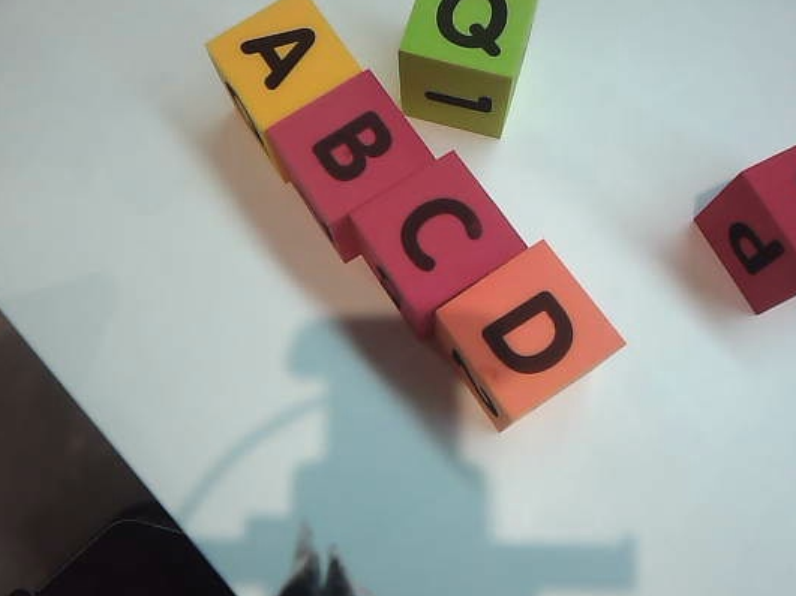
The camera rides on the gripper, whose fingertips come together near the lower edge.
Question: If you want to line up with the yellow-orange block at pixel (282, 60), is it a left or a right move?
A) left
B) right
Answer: A

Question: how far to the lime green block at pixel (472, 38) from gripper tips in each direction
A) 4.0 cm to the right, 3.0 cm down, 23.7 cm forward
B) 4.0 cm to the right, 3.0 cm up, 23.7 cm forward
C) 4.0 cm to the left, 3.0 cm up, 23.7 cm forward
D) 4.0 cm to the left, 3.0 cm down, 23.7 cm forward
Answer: B

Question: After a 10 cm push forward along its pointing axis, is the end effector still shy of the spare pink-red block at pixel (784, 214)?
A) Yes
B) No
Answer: A

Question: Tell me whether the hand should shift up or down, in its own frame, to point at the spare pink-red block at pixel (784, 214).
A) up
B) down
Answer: B

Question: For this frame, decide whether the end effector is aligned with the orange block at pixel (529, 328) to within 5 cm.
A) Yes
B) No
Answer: B

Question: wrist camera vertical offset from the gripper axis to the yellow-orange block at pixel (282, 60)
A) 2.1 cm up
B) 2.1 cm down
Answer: A

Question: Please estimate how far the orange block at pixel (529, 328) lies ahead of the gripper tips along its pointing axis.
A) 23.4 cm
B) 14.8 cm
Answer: B

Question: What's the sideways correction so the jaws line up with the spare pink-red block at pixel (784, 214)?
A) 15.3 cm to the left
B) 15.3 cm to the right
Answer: B

